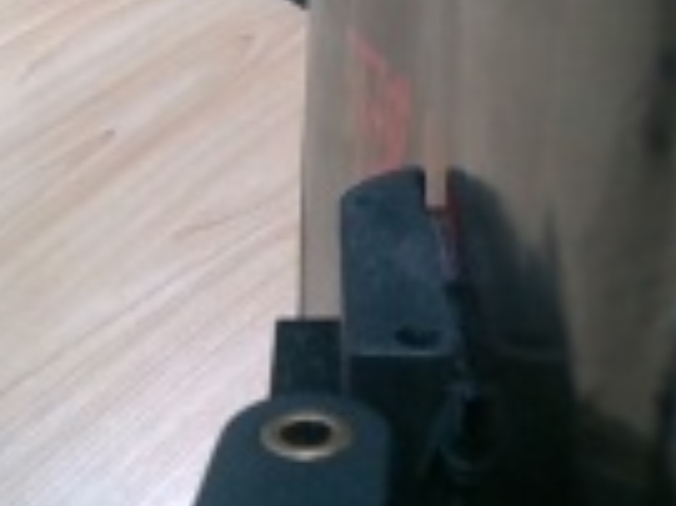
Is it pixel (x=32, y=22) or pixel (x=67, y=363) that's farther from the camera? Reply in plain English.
Between pixel (x=67, y=363) and pixel (x=32, y=22), the one that lies farther from the camera is pixel (x=32, y=22).
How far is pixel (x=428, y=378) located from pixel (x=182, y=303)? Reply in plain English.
Straight-line distance, pixel (x=428, y=378) to pixel (x=182, y=303): 33.6 cm.
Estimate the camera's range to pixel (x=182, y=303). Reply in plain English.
The camera depth at pixel (x=182, y=303) is 41.3 cm.
